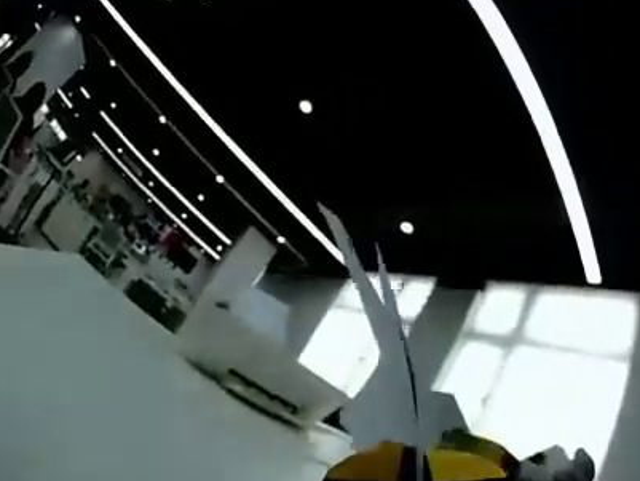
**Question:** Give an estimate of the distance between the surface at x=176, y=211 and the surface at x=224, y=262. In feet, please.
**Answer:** 5.2 ft

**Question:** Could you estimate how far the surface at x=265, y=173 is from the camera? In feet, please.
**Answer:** 13.5 ft

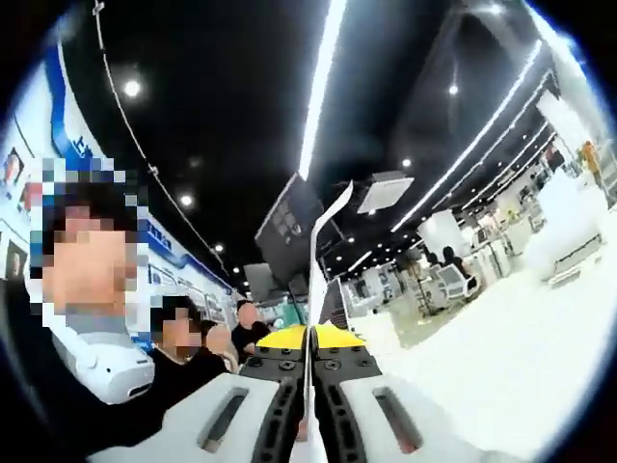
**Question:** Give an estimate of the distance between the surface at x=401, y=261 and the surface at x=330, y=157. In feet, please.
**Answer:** 11.0 ft

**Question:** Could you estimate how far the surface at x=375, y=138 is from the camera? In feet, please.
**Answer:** 8.5 ft

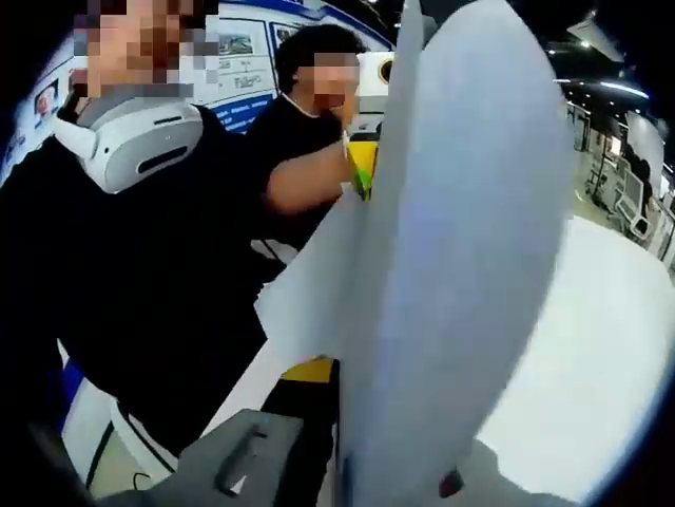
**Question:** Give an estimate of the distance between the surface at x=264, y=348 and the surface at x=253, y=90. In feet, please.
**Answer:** 5.9 ft

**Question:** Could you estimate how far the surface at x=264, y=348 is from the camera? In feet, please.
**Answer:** 0.7 ft

